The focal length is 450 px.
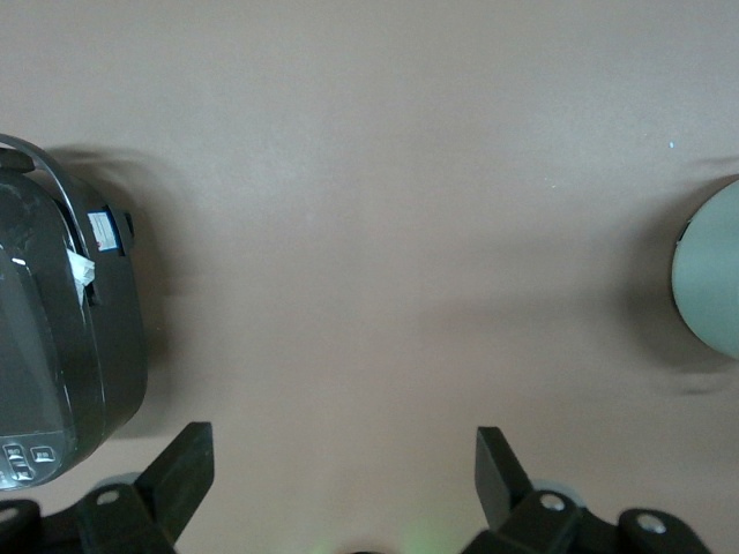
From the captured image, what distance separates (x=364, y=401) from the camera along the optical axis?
2.122 ft

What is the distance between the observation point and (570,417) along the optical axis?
644 millimetres

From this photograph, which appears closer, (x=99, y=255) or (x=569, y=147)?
(x=99, y=255)

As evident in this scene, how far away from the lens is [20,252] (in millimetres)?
428

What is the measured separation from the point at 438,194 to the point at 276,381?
34.7 centimetres

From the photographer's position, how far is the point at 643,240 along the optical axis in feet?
1.948

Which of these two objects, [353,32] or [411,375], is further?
[411,375]

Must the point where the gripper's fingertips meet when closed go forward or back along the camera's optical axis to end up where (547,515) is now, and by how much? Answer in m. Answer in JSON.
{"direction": "back", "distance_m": 0.064}

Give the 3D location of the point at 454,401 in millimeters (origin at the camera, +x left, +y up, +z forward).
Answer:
(-117, -171, 643)

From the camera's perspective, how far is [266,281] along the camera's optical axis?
2.025ft

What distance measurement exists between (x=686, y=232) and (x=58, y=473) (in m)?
0.793

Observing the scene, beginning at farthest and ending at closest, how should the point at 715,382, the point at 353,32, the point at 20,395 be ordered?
the point at 715,382, the point at 353,32, the point at 20,395

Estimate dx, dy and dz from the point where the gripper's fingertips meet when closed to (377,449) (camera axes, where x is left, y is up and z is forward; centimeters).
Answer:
(-1.6, -18.6, 49.7)

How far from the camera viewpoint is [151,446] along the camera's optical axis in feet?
2.199

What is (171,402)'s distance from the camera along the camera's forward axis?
65.6 cm

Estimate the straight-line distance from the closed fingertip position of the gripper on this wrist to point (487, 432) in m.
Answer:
0.055

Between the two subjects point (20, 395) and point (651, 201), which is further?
point (651, 201)

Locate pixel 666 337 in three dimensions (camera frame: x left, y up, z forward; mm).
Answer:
(-409, -78, 618)

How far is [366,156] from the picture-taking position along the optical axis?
58.3 centimetres

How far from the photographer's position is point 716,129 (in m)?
0.566

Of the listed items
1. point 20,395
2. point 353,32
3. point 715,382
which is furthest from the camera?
point 715,382

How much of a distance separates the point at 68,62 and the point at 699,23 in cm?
78.9

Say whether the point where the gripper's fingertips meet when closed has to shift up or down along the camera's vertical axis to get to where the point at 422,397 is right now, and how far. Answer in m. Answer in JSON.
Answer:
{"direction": "down", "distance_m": 0.104}

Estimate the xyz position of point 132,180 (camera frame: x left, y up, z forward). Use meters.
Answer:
(0.322, 0.136, 0.595)

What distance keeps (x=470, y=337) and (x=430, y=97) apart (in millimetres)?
324

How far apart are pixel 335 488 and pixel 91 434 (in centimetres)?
34.6

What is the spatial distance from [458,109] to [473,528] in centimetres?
61.1
